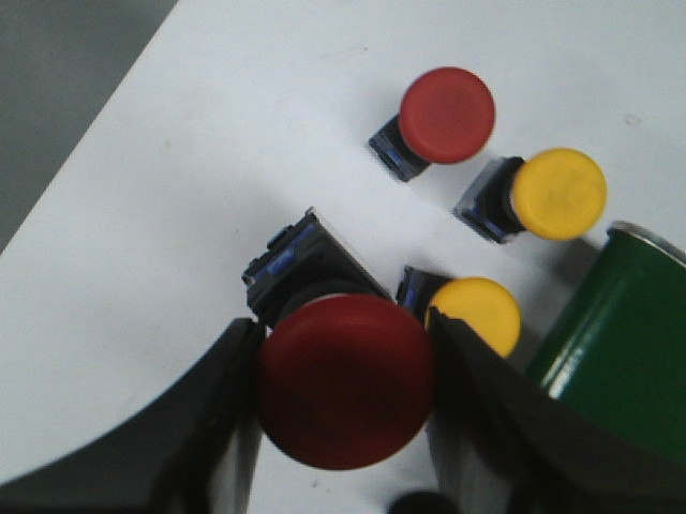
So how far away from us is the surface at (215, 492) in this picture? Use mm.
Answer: about 78 mm
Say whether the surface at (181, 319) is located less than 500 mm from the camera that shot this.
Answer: yes
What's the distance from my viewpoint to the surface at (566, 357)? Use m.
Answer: about 0.222 m
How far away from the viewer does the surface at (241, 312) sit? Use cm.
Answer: about 27.4 cm
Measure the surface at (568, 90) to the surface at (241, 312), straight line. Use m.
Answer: about 0.211 m
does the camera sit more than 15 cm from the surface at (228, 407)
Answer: no
